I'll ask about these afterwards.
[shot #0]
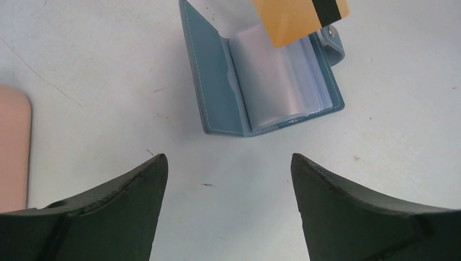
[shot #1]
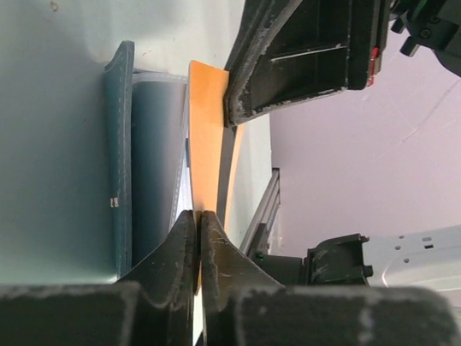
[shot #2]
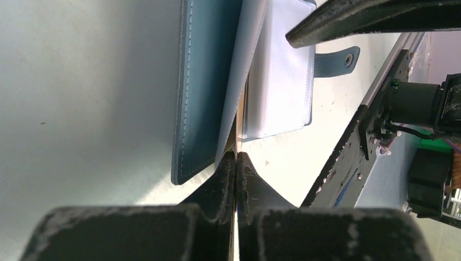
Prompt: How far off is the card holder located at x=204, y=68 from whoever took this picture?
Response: 123 millimeters

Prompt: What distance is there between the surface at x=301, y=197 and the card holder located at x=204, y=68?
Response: 198 millimeters

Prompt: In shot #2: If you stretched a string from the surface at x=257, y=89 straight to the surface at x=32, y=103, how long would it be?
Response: 117 millimeters

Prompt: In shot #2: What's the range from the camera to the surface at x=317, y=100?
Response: 257 millimeters

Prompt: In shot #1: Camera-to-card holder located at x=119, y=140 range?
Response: 164 millimeters

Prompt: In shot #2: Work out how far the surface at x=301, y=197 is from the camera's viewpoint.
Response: 272 millimeters

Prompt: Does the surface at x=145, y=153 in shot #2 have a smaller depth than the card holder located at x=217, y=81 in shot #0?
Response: yep

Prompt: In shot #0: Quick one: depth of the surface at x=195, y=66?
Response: 162 millimeters

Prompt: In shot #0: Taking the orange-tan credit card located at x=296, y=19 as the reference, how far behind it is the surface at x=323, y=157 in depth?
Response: 45 millimeters

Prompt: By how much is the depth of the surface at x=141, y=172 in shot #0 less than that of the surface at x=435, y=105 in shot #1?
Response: 551 millimeters

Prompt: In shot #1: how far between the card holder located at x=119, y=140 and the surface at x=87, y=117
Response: 17 millimeters

